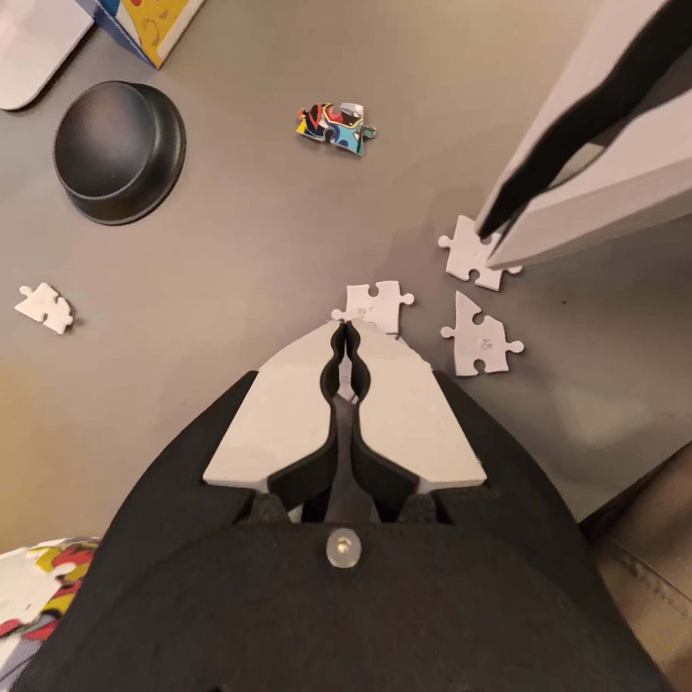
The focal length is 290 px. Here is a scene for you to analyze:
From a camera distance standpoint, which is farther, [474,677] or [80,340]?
[80,340]

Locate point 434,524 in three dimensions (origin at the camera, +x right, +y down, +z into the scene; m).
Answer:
(0.016, 0.032, 0.052)

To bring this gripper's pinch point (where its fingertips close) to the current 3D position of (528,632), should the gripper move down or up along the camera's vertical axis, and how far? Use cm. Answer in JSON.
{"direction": "down", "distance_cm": 5.0}

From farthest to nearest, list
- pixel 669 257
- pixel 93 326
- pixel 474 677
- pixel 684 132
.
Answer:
pixel 93 326, pixel 669 257, pixel 684 132, pixel 474 677

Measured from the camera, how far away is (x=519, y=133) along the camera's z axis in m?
0.143

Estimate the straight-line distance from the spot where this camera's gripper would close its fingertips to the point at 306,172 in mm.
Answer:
92

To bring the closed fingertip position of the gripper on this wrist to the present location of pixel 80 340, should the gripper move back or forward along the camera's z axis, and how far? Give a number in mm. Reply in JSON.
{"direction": "forward", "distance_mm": 41}

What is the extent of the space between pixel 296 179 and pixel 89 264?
0.144 m

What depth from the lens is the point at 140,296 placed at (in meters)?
0.177

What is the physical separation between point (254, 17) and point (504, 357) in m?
0.242

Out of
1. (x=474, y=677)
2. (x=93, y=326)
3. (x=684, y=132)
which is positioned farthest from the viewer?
(x=93, y=326)

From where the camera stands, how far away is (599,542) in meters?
0.159

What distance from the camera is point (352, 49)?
0.161 metres

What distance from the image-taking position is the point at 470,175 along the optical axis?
14.6 centimetres

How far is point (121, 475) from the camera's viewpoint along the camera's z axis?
0.173m

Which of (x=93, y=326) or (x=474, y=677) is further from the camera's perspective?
(x=93, y=326)

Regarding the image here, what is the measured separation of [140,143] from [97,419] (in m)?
0.166

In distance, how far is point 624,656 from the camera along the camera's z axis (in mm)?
41

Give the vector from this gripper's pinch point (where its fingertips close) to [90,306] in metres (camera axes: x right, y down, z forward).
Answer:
(-0.162, -0.015, 0.041)

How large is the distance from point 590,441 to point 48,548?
23.1 centimetres

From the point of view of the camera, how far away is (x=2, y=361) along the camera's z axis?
0.194 meters

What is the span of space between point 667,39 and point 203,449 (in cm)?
15.2

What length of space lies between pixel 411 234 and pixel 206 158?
132 mm

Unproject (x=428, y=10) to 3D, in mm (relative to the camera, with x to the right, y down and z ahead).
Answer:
(44, -178, 154)

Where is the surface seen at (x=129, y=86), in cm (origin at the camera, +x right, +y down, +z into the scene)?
(-12.8, -15.3, 17.2)

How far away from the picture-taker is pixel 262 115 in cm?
16.9

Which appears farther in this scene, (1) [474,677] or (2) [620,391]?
(2) [620,391]
